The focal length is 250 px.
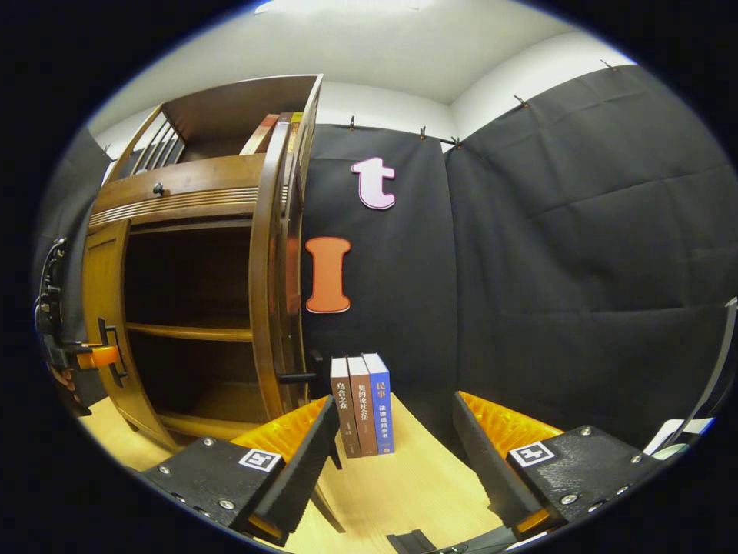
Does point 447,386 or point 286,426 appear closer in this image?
point 286,426

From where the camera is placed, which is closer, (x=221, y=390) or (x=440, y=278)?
(x=221, y=390)

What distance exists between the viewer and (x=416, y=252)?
102.2 centimetres

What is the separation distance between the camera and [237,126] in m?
0.68

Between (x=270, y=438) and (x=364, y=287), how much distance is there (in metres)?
0.89

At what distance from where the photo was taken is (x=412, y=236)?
3.373ft

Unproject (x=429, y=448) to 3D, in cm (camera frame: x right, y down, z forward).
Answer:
(14.3, 49.8, 46.8)

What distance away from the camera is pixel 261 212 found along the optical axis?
5.56 inches

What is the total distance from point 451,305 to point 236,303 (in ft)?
2.77

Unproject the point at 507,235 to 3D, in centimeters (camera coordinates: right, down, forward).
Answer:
(52.2, -18.5, 81.2)

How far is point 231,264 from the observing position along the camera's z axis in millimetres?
706

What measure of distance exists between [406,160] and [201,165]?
97.1 cm

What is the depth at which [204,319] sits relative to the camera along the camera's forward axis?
54.4 cm

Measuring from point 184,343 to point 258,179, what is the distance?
2.268ft

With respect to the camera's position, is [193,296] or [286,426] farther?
[193,296]

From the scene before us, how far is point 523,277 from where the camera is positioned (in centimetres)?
73.4

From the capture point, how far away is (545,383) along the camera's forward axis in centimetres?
58.0
